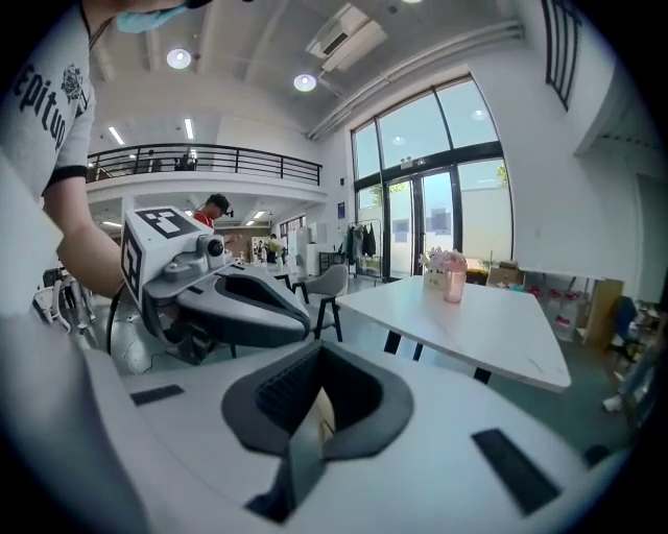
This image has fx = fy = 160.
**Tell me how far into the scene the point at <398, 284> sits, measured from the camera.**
The depth is 0.82 m.

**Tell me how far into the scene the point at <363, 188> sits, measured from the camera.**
The depth is 4.13 m.

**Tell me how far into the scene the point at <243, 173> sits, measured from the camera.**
The depth is 3.59 m.

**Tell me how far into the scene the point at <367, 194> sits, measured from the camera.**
The depth is 4.12 m.

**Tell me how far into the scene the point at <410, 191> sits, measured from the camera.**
The depth is 3.14 m.

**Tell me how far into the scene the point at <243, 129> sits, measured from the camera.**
The depth is 3.44 m.

